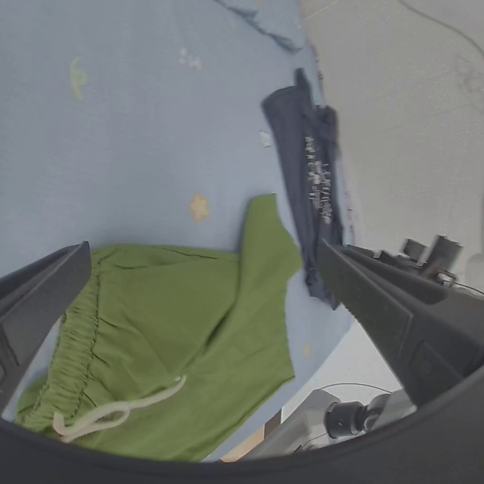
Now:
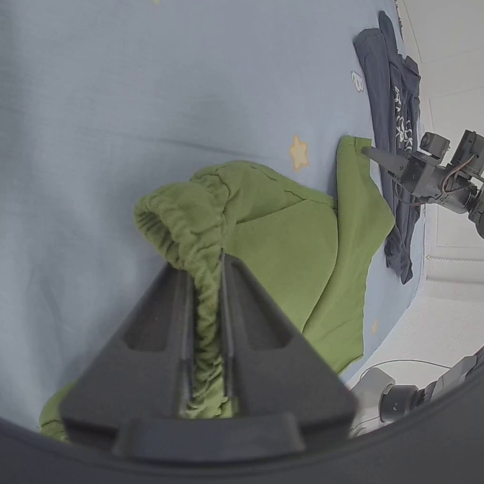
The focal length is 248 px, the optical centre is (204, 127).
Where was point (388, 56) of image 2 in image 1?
[301, 110]
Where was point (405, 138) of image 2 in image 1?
[321, 181]
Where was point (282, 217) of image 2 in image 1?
[177, 258]
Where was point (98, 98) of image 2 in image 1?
[37, 175]
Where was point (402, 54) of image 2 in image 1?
[320, 104]
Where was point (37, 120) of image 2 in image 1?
out of view
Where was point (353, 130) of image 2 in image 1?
[258, 182]
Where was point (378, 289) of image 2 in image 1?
[302, 316]
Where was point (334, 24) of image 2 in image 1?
[242, 92]
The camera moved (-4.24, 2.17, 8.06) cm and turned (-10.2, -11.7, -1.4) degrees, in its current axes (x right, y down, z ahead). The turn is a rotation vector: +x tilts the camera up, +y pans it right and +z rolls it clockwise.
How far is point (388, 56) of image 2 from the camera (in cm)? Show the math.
In image 1: (301, 110)
Lens distortion: too large to triangulate
Estimated depth: about 51.5 cm
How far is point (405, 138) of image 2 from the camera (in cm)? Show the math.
In image 1: (321, 181)
Lens distortion: too large to triangulate
Estimated depth: about 52.8 cm
